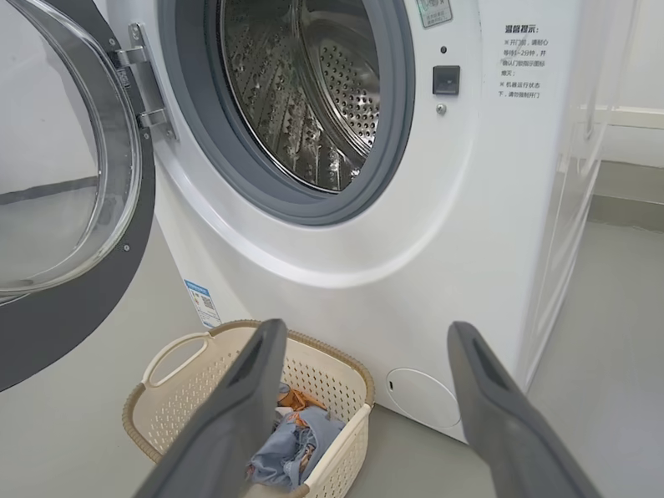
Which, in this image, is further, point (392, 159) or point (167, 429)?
point (167, 429)

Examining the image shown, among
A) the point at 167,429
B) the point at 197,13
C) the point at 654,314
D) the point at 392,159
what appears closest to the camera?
the point at 392,159

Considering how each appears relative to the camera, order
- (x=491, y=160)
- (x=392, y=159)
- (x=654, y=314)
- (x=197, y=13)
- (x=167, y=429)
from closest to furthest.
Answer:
(x=491, y=160), (x=392, y=159), (x=197, y=13), (x=167, y=429), (x=654, y=314)

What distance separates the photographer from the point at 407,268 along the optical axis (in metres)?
0.412

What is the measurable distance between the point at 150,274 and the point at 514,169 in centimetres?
91.5

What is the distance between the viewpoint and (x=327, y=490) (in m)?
0.405

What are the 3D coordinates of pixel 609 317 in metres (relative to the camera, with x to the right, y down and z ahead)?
(0.479, 0.117, 0.668)

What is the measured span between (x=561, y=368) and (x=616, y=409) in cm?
9.1

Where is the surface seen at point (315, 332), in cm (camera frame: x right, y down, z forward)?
(-2.2, 11.7, 57.3)

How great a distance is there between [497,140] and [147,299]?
833mm

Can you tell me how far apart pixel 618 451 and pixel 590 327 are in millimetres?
236

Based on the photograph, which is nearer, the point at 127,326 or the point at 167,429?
the point at 167,429

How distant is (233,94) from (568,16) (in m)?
0.396

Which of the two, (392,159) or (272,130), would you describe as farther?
(272,130)

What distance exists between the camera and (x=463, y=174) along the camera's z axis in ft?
1.094

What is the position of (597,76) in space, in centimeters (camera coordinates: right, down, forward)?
(23.0, -15.0, 34.0)

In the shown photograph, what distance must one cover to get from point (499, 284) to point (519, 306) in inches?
1.02

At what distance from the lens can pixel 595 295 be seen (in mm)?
721

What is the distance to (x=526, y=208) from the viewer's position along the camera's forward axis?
0.305 m

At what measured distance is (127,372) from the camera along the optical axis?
72.6 centimetres

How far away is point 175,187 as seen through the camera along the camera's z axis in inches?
23.41

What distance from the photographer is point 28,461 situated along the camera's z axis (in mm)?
592

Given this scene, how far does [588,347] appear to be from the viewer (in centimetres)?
62.1
